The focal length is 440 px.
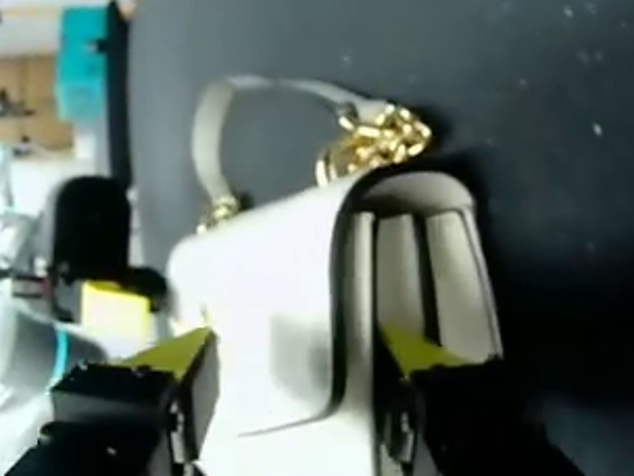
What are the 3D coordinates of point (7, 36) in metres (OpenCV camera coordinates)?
(-2.285, -1.383, 2.414)

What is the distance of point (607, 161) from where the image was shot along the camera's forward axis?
8.2 cm

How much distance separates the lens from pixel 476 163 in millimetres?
116

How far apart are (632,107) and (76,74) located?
146.3cm

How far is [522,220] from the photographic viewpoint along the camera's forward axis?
0.347 feet

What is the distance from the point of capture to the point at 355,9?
15.0cm

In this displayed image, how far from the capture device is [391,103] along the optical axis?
0.138m

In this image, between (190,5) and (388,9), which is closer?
(388,9)

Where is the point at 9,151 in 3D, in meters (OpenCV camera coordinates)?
(-1.499, -0.363, 1.755)

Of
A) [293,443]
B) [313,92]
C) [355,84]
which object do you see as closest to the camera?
[293,443]

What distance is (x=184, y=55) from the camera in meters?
0.367

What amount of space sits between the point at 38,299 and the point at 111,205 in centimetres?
9.7

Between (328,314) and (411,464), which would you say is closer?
(411,464)

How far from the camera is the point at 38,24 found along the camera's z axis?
2452 mm

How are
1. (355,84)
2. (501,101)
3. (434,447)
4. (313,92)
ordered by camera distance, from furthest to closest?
(313,92), (355,84), (501,101), (434,447)

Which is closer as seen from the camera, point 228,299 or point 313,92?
point 228,299

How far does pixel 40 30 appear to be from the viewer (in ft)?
8.268

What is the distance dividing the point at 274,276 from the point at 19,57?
11.689 feet

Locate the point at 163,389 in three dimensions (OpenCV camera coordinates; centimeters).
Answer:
(-2.9, 3.1, 8.0)

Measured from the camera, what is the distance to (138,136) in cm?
63.8

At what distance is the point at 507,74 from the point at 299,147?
0.115 m

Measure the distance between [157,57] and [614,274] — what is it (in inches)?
20.36

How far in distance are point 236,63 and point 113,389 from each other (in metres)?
0.226
